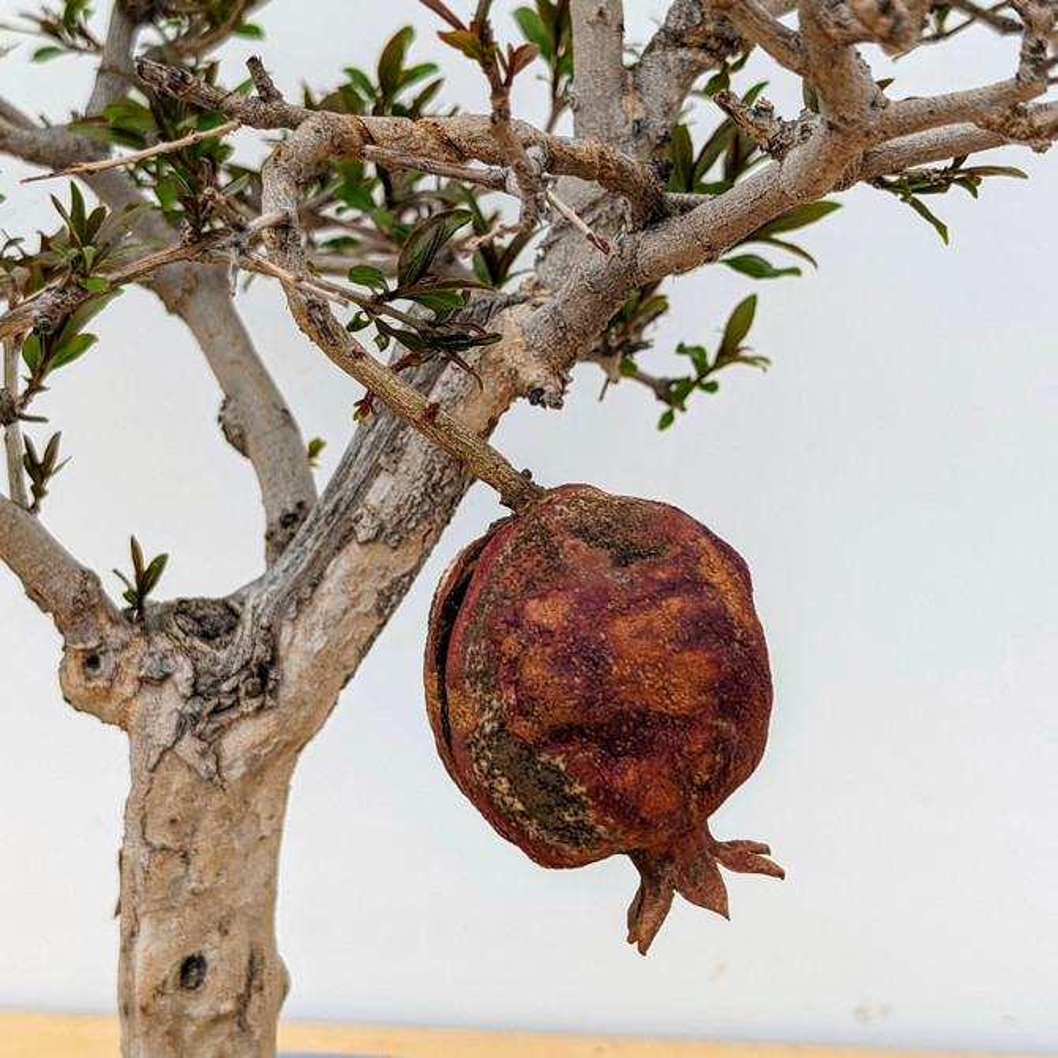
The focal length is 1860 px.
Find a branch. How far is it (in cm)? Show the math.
Pixel: (425, 136)
Opposite edges: (136, 70), (657, 179)
Apparent span = sqrt((657 - 136)^2 + (179 - 70)^2) = 532 px
True span: about 8.2 cm
Depth = focal length * true span / apparent span = 1860 * 8.2 / 532 = 28.7 cm
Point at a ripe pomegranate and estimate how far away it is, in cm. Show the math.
Pixel: (604, 690)
Opposite edges: (540, 501), (670, 905)
Apparent span = sqrt((670 - 540)^2 + (905 - 501)^2) = 424 px
True span: about 6.6 cm
Depth = focal length * true span / apparent span = 1860 * 6.6 / 424 = 29.0 cm
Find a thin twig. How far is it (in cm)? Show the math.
Pixel: (138, 155)
Opposite edges: (22, 182), (240, 125)
Apparent span = sqrt((240 - 22)^2 + (182 - 125)^2) = 225 px
True span: about 3.3 cm
Depth = focal length * true span / apparent span = 1860 * 3.3 / 225 = 27.3 cm
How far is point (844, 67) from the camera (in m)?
0.25
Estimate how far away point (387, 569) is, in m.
0.38
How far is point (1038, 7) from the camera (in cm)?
24.5
